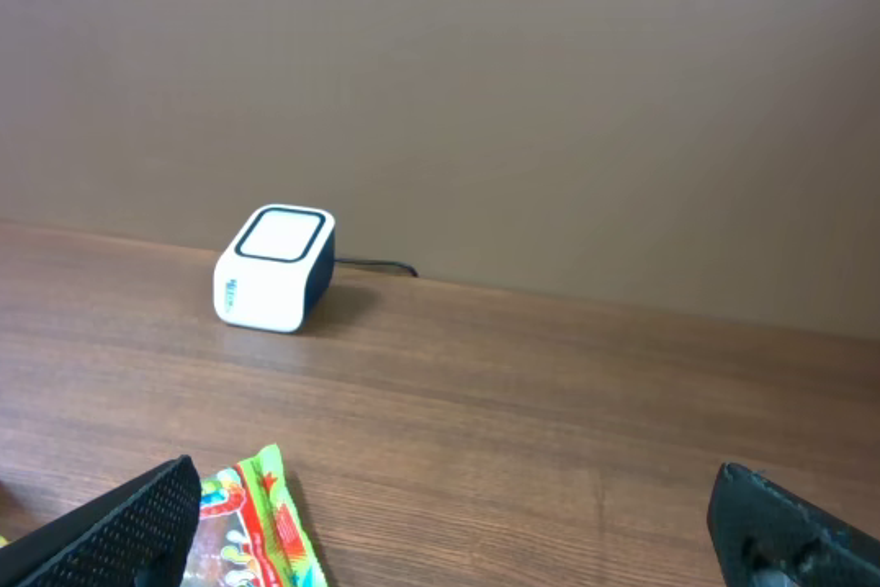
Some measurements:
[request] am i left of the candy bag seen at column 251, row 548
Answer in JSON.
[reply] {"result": false}
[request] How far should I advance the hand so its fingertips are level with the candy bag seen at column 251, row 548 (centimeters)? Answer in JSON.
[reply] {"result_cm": 11.0}
